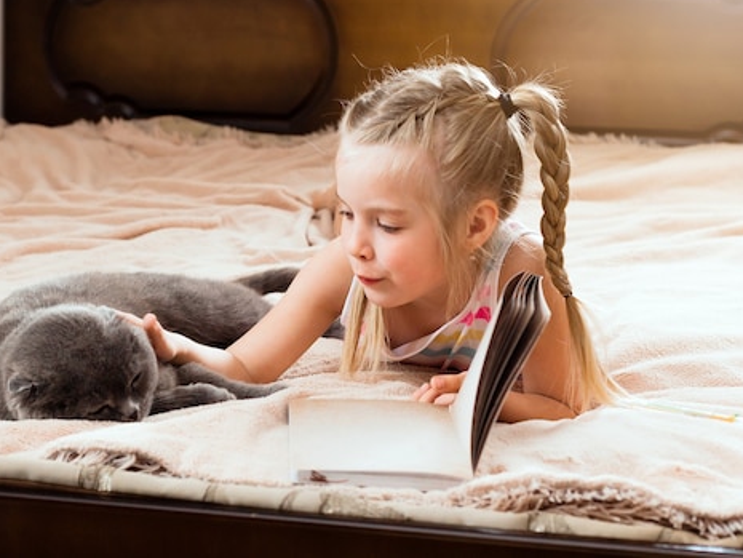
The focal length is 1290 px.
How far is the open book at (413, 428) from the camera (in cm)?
122.6
